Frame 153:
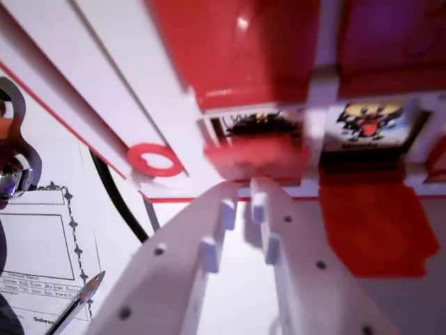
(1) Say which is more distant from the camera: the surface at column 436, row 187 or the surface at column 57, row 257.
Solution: The surface at column 57, row 257
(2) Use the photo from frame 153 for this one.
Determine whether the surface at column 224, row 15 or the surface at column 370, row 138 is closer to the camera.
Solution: The surface at column 224, row 15
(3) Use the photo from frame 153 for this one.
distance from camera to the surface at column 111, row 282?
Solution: Roughly 137 millimetres
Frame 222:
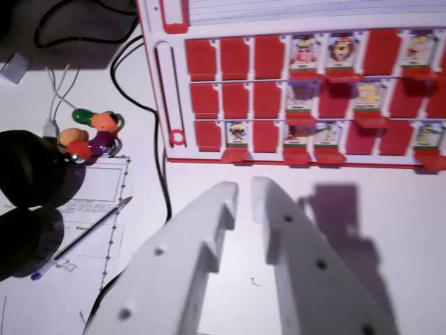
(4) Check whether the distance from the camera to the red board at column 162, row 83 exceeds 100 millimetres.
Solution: Yes
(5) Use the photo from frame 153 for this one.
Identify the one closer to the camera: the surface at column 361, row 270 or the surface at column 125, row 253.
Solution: The surface at column 361, row 270
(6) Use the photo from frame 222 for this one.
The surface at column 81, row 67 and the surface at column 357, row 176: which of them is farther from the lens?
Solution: The surface at column 81, row 67
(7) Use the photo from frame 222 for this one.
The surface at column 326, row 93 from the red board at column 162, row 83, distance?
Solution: Roughly 162 millimetres
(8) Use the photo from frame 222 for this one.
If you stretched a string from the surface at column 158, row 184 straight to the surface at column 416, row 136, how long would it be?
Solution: Roughly 277 millimetres
